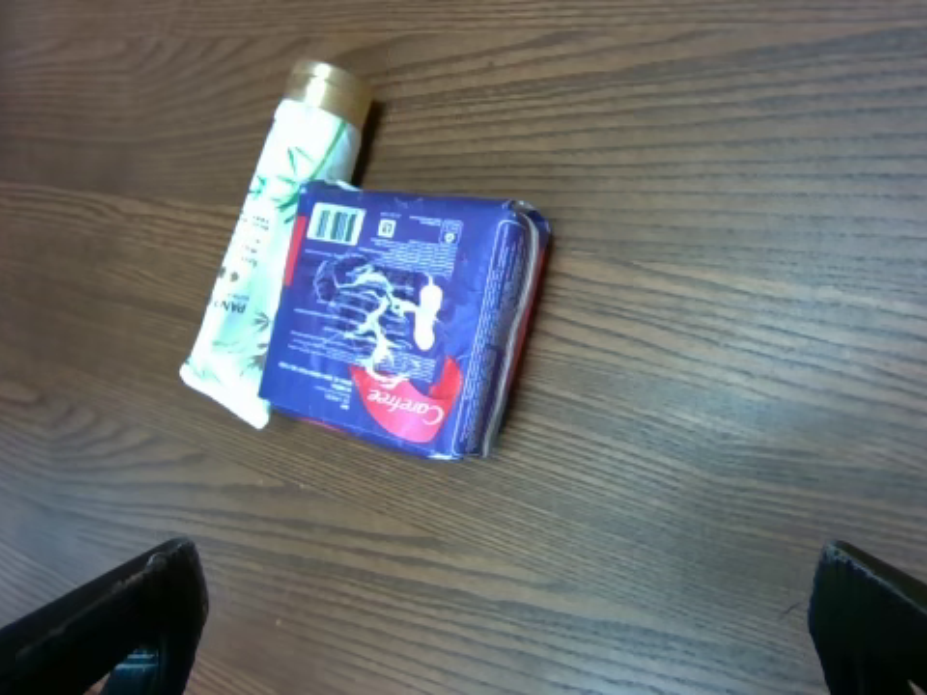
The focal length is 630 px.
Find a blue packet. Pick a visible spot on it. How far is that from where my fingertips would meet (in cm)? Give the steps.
Where the fingertips would meet: at (502, 574), depth ≈ 9.5 cm
Blue packet: at (414, 267), depth ≈ 29.1 cm
Ahead = object depth − fingertip depth = 29.1 − 9.5 = 19.6 cm
Right of the fingertips ≈ -4.2 cm
Down from the fingertips ≈ -7.1 cm
Distance = √(ahead² + right² + down²) = √(19.6² + (-4.2)² + (-7.1)²) = 21.3 cm
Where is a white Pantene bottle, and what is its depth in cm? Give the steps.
Position in the image: (309, 151)
Opposite edges: (221, 403), (334, 68)
Span in pixels = √((334 − 221)² + (403 − 68)²) = 354 px
Real span ≈ 19.9 cm
Distance from the camera = focal length × real span / span in pixels = 630 × 19.9 / 354 = 35.4 cm
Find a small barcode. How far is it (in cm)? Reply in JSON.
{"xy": [337, 222], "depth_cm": 31.1}
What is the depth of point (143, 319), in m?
0.45
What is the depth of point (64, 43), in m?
0.52
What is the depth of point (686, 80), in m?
0.31
